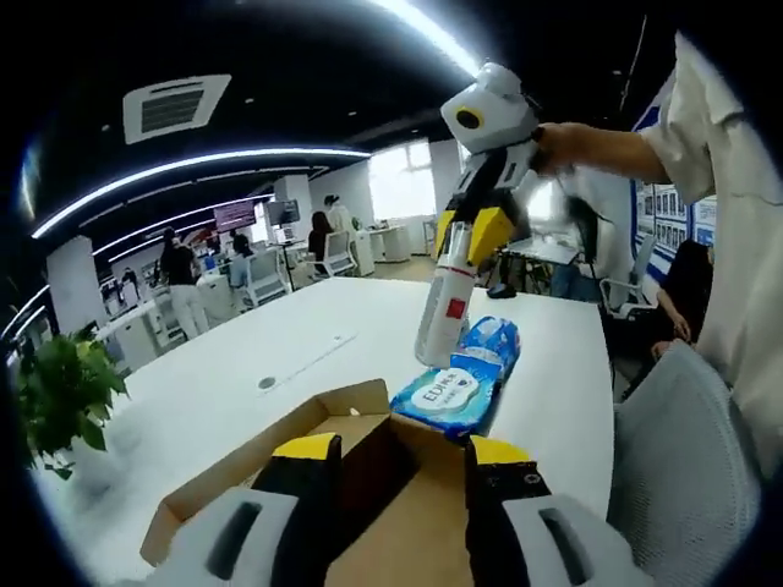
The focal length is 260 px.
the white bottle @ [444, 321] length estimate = 121 mm
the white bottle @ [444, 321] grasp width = 31 mm
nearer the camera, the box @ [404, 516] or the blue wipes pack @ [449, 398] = the box
